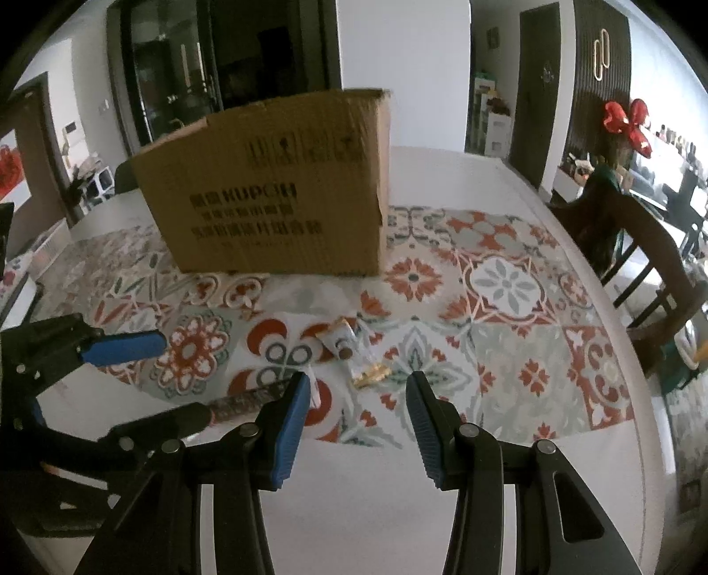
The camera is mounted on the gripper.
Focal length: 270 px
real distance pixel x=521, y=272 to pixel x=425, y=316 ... 12.5 centimetres.
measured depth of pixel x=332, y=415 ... 16.2 centimetres.
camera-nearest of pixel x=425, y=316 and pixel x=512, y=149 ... Pixel x=425, y=316.
